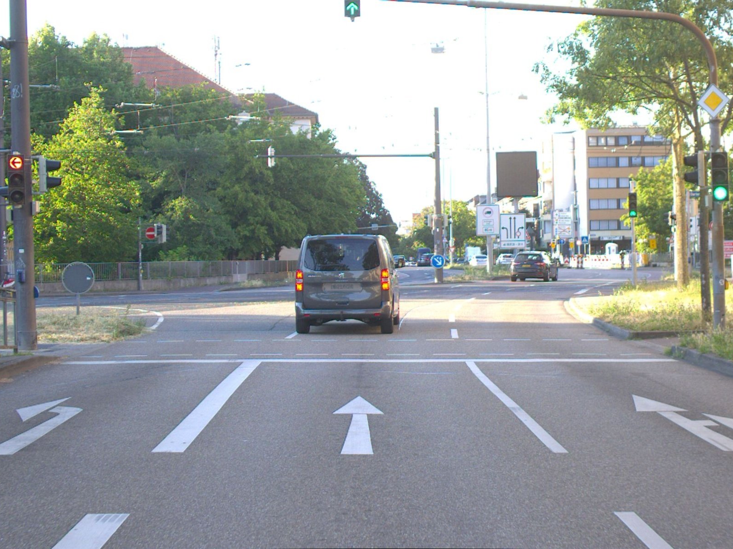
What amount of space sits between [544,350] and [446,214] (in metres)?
46.5

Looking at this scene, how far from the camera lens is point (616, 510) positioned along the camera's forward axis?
9449 mm

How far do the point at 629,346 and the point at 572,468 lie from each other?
15.6m

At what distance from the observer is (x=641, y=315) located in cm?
3260

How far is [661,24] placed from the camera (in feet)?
89.2

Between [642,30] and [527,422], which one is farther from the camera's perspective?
[642,30]

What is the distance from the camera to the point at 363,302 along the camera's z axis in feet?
94.3

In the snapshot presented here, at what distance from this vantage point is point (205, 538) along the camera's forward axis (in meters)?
8.60

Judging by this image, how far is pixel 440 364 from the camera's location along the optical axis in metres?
21.8

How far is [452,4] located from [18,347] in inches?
353

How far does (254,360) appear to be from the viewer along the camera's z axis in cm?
2250

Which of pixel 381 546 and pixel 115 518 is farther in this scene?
pixel 115 518

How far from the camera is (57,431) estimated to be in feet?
45.2

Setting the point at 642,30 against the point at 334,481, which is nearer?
the point at 334,481

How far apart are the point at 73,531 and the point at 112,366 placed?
1300 cm

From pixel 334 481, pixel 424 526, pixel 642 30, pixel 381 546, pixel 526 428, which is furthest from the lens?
pixel 642 30

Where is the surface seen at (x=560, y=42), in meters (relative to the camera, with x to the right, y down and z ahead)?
(3.57, -4.24, 28.84)

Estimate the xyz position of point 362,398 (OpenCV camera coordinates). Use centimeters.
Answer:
(-5, 133, 1683)

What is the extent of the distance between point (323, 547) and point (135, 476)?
301cm

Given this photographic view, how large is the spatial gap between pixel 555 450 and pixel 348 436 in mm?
1903

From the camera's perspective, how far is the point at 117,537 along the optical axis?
8615 mm

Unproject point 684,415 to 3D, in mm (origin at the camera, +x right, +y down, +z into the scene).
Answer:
(3060, 1345, 15071)

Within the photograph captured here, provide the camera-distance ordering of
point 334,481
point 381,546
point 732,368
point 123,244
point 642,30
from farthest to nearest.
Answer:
point 123,244 > point 642,30 > point 732,368 > point 334,481 > point 381,546
